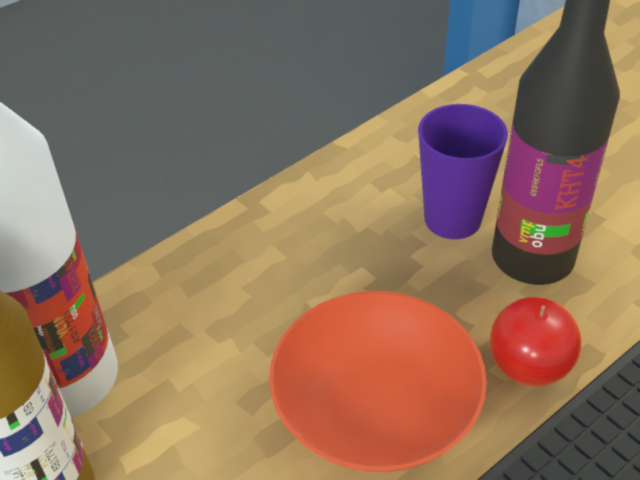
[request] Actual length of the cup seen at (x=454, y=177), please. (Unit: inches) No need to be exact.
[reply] 5 in
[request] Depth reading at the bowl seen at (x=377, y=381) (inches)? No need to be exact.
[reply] 28 in
